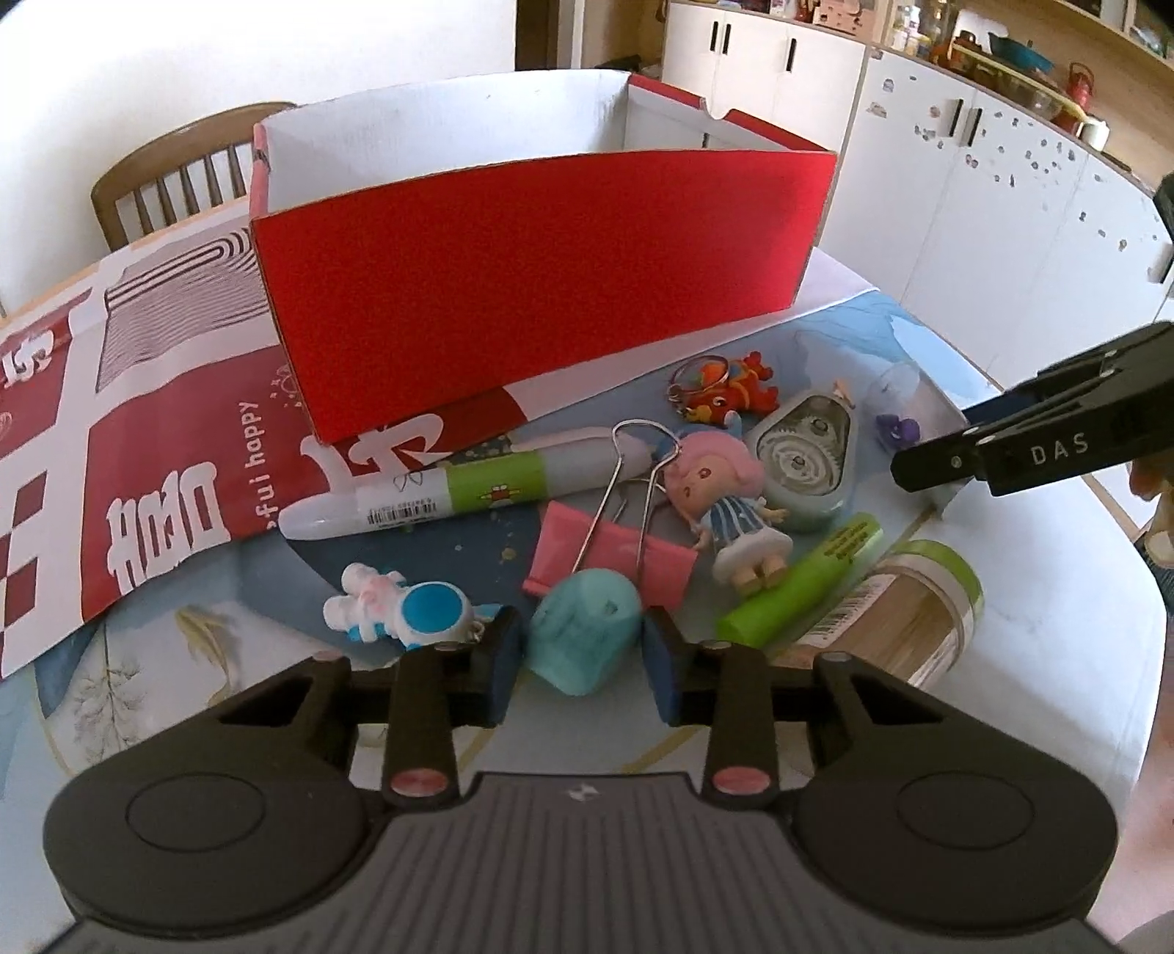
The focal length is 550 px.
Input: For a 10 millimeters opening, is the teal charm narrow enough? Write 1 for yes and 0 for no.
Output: 0
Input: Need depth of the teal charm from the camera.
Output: 142 millimeters.
